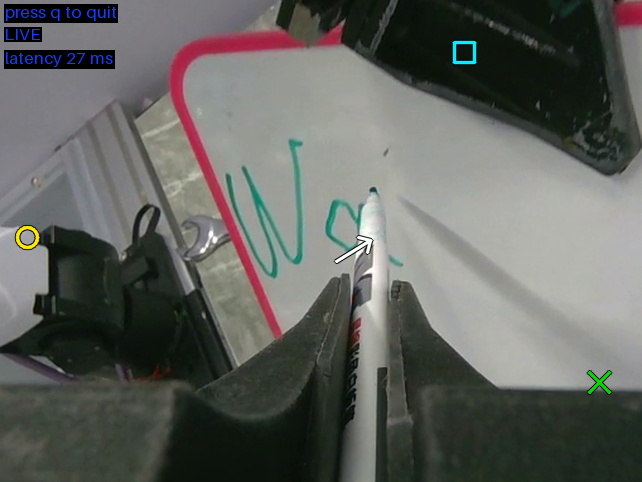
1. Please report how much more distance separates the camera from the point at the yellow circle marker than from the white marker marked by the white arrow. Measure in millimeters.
roughly 216 mm
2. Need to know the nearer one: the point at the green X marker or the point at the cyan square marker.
the point at the cyan square marker
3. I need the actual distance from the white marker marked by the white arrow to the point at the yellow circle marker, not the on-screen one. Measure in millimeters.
roughly 293 mm
